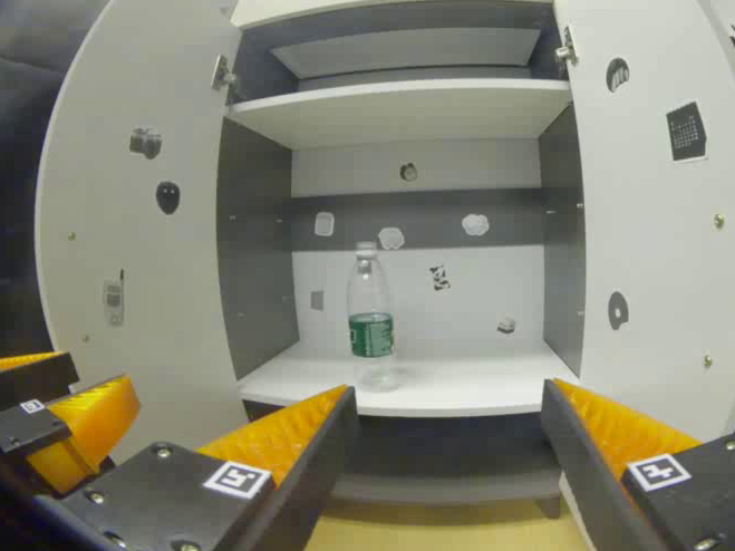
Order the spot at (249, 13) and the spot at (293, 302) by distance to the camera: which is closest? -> the spot at (249, 13)
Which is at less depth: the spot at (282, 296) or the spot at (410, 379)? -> the spot at (410, 379)
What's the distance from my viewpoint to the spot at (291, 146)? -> 26.1 inches
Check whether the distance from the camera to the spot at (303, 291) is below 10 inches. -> nope
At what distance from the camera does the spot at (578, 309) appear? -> 17.8 inches
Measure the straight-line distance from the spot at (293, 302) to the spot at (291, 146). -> 13.8 inches
